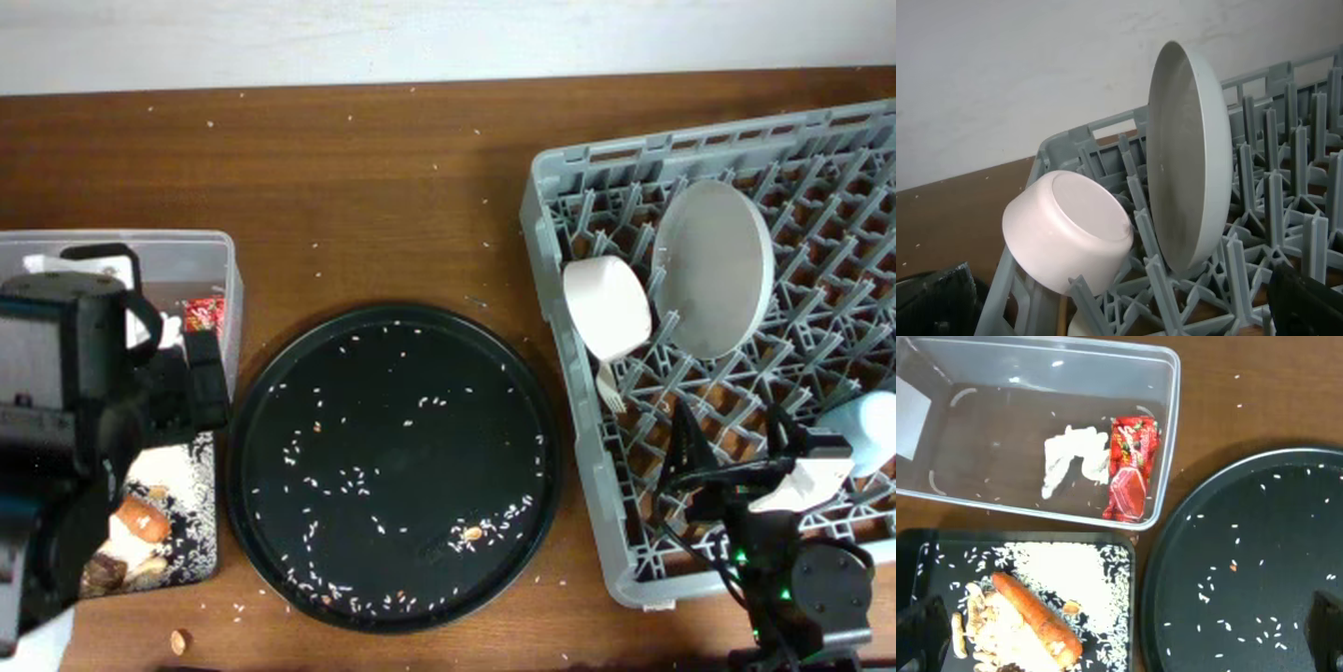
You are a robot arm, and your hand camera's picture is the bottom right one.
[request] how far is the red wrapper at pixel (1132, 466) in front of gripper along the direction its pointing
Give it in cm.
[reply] I'd say 31.7 cm.
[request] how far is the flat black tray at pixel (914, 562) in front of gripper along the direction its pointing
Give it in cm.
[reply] I'd say 26.9 cm.
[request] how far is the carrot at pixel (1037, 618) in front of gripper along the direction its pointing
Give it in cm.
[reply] I'd say 20.8 cm.
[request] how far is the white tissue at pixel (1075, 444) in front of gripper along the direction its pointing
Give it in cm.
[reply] I'd say 35.6 cm.
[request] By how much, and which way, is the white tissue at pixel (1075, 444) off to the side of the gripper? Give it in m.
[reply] It's 0.068 m to the left.
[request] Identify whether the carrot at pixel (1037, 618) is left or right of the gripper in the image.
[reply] Should be left.
